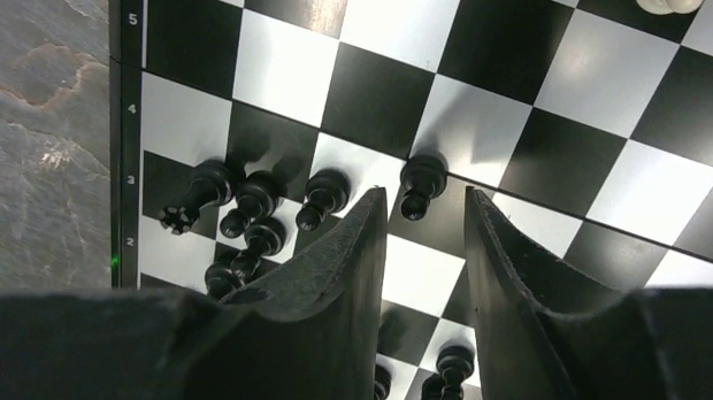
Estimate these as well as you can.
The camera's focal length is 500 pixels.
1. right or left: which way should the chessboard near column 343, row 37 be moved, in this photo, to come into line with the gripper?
Right.
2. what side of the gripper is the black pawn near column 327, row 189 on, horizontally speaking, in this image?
Left.
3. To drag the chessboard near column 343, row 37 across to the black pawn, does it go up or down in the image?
Down.
